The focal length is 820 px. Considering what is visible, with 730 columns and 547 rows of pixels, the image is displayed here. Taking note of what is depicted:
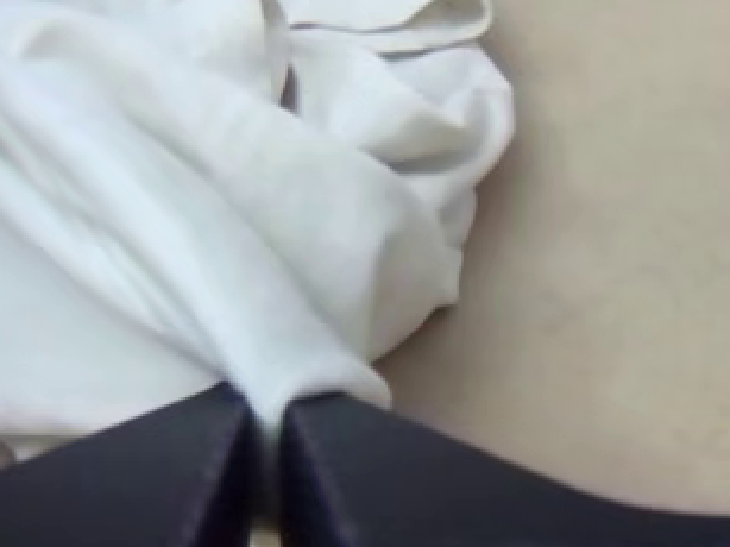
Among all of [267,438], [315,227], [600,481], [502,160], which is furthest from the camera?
[502,160]

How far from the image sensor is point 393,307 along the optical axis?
0.179 meters

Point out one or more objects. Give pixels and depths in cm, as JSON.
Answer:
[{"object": "t-shirt", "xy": [153, 115], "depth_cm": 16.4}]

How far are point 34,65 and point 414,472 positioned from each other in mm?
148

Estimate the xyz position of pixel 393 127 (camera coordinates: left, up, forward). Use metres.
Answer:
(-0.007, 0.037, 0.204)

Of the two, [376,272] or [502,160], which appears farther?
[502,160]

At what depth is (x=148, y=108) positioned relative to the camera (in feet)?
0.542

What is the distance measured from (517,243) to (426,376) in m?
0.049

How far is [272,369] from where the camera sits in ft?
0.345

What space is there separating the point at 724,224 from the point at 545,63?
0.087m

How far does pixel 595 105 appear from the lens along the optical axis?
0.261 meters

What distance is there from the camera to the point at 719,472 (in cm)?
19.1

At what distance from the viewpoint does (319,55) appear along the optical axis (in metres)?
0.218

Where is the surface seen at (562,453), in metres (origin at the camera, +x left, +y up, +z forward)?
(-0.050, -0.046, 0.200)

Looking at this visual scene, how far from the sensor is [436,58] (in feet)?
0.776

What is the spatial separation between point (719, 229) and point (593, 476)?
87 millimetres

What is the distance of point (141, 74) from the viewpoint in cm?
16.8

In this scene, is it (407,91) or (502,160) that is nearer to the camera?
(407,91)
